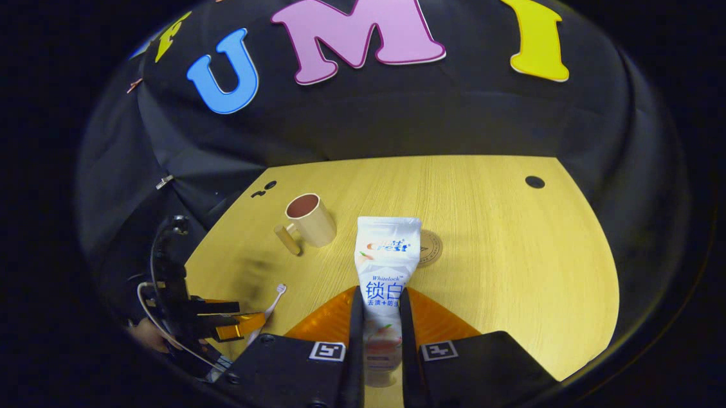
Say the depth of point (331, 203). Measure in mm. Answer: 536 millimetres.
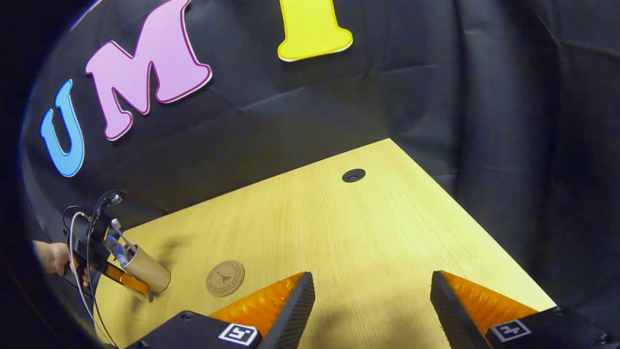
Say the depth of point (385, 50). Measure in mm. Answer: 453 millimetres.
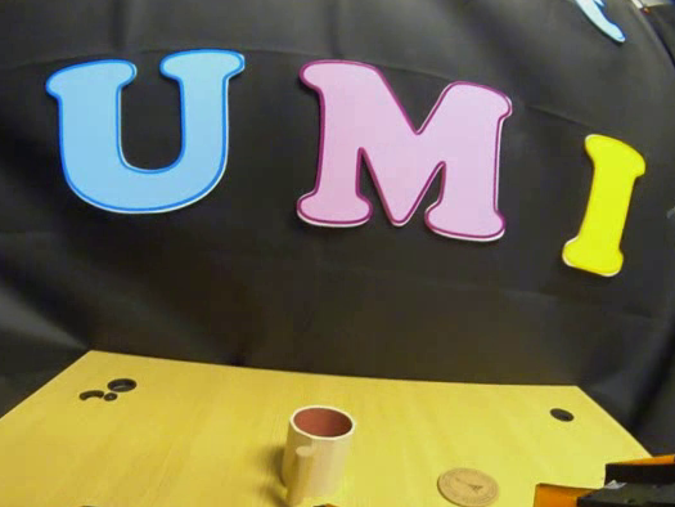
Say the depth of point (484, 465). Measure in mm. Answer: 509 millimetres.
